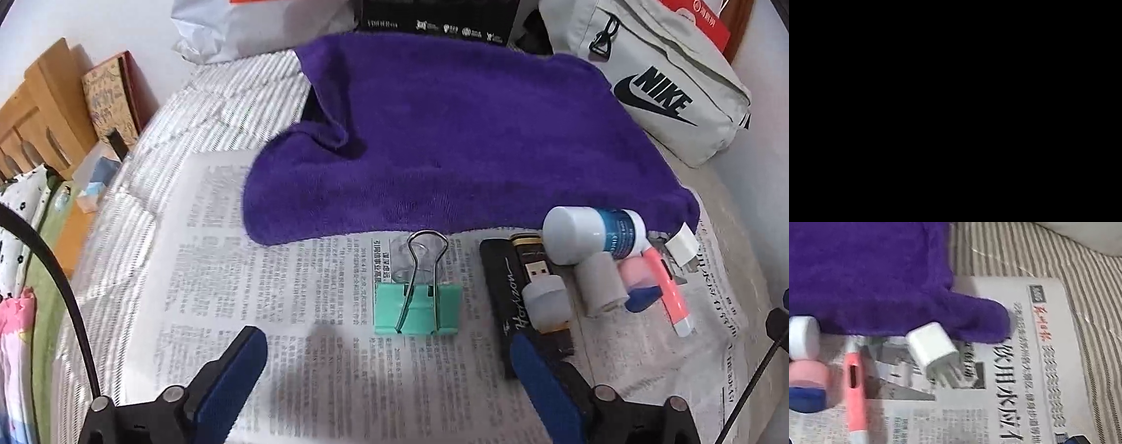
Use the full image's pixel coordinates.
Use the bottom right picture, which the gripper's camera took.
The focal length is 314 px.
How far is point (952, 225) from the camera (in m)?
0.34
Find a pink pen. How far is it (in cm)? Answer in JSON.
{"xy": [856, 392], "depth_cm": 21.0}
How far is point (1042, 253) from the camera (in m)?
0.31
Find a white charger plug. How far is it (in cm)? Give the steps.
Position in the image: (933, 351)
Edges: (918, 328), (957, 387)
Size in the image = √((957 - 918)² + (387 - 328)²) = 71 px
Actual size ≈ 5.2 cm
Depth = focal length × actual size / size in the image = 314 × 5.2 / 71 = 23.0 cm
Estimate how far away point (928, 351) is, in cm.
21.7
